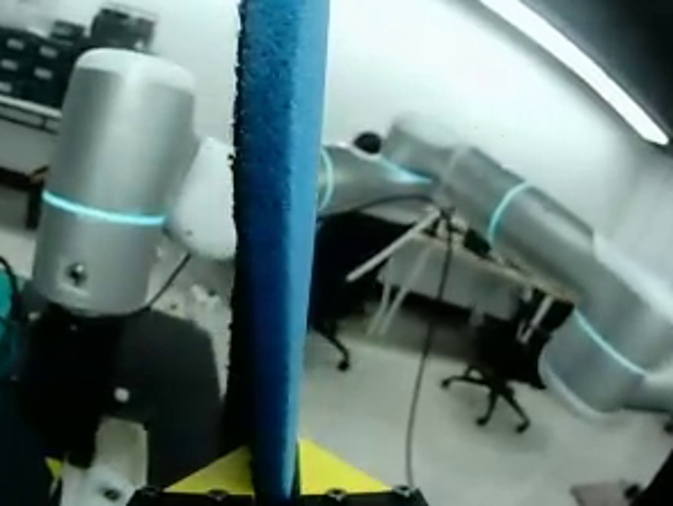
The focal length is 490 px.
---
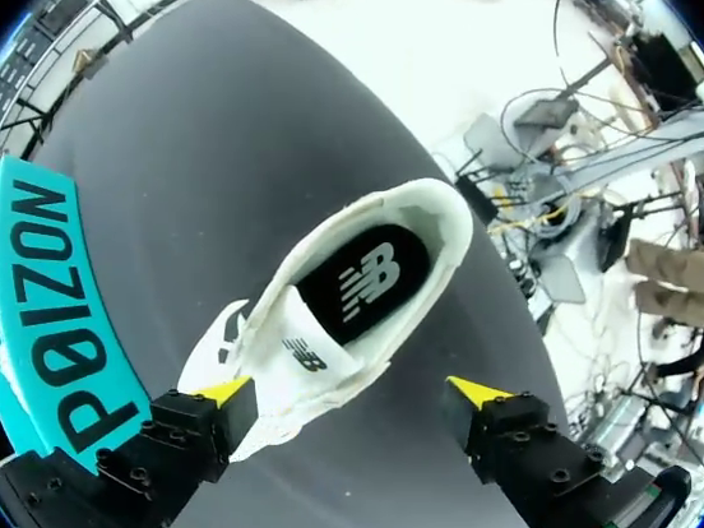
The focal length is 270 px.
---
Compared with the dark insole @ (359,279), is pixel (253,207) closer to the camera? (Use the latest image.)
no
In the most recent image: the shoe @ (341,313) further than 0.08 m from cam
yes
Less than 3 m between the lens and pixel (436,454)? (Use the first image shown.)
yes
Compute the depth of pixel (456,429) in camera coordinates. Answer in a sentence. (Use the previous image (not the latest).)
The camera sees pixel (456,429) at a depth of 2.63 m.
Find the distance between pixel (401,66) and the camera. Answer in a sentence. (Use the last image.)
Pixel (401,66) sits 1.08 m from the camera.
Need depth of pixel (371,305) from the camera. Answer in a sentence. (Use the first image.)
Pixel (371,305) lies at roughly 3.69 m from the camera.
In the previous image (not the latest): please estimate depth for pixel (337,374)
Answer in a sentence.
The depth at pixel (337,374) is 2.66 m.
